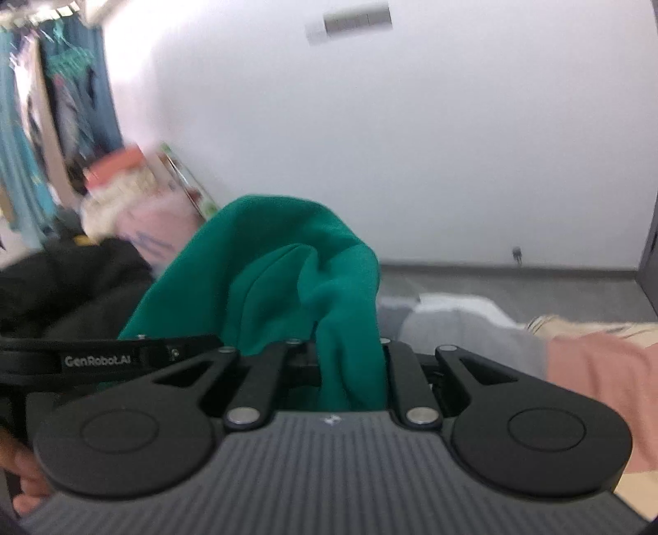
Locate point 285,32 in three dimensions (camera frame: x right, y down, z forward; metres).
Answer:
(-0.207, -0.925, 1.024)

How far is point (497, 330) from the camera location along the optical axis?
0.922 feet

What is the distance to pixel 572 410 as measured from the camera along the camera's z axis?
0.150 feet

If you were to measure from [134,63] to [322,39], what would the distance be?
3.878ft

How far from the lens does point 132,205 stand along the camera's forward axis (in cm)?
124.8

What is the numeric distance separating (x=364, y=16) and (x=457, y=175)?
755mm

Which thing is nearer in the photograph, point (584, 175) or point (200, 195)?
point (584, 175)

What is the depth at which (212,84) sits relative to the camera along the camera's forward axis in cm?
123.8

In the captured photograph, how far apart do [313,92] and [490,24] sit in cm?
78.7

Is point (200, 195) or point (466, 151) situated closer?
point (466, 151)

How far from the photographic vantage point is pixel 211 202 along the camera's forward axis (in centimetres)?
154.7

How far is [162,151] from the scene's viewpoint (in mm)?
1465

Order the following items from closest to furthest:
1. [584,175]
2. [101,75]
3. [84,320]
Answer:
[84,320] < [584,175] < [101,75]

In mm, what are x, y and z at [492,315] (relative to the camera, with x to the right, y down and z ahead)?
(173, 67, 298)

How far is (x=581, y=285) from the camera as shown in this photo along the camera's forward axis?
42.19 inches

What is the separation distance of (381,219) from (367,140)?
14.61 inches

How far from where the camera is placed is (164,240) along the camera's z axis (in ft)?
4.15

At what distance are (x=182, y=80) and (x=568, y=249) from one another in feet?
6.88

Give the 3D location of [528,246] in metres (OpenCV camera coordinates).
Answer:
(0.903, -0.033, 1.222)

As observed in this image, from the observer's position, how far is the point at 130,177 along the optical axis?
135.9 cm

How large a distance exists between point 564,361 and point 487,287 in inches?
44.33

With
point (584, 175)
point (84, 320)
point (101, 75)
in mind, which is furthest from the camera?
point (101, 75)
